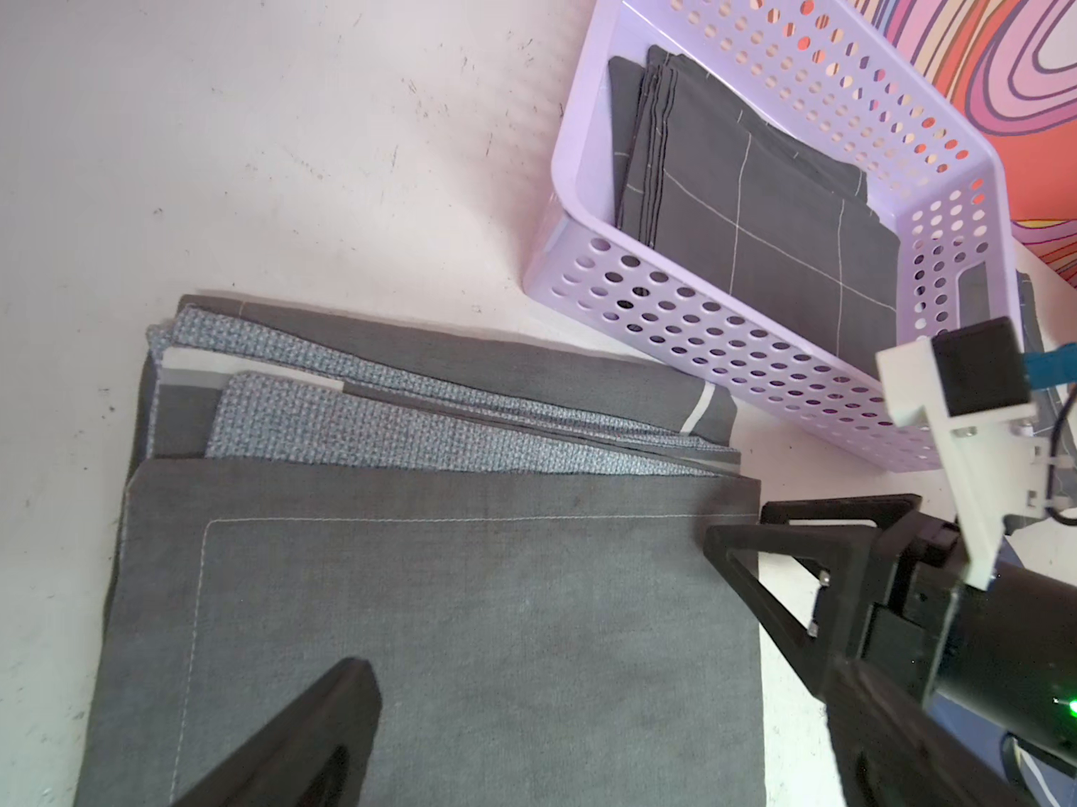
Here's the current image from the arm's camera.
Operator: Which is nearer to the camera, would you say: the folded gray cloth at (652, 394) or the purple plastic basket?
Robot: That's the folded gray cloth.
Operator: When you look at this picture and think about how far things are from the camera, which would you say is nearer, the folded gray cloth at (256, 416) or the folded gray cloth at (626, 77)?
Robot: The folded gray cloth at (256, 416) is nearer.
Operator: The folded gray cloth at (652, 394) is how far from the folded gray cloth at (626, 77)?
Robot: Straight line: 7.9 inches.
